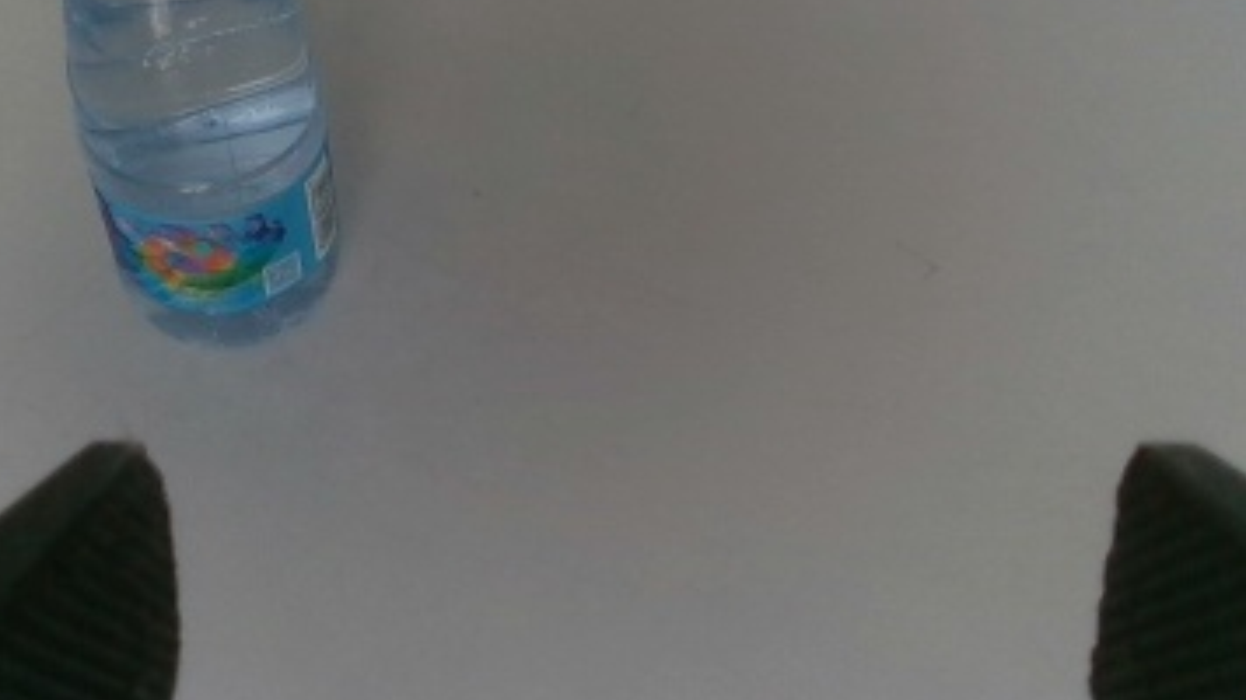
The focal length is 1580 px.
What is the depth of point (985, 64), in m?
0.56
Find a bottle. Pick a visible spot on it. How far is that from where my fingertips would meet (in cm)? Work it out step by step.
Where the fingertips would meet: at (634, 561), depth ≈ 11.9 cm
Bottle: at (190, 50), depth ≈ 38.3 cm
Forward = object depth - fingertip depth = 38.3 - 11.9 = 26.4 cm
Right of the fingertips ≈ -9.1 cm
Down from the fingertips ≈ -5.2 cm
Total distance = √(forward² + right² + down²) = √(26.4² + (-9.1)² + (-5.2)²) = 28.4 cm
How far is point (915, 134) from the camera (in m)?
0.54
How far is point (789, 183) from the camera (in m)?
0.52
